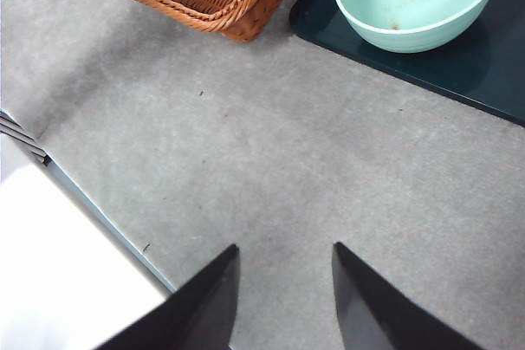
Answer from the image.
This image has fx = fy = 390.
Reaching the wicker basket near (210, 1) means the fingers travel 8.0 cm left, 8.1 cm up and 36.0 cm forward.
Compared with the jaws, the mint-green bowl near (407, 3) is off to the right.
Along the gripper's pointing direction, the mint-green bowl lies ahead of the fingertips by 26.8 cm.
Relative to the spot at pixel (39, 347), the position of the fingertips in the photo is higher.
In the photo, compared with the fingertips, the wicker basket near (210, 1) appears higher.
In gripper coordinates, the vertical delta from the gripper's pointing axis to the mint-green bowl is 7.7 cm up.
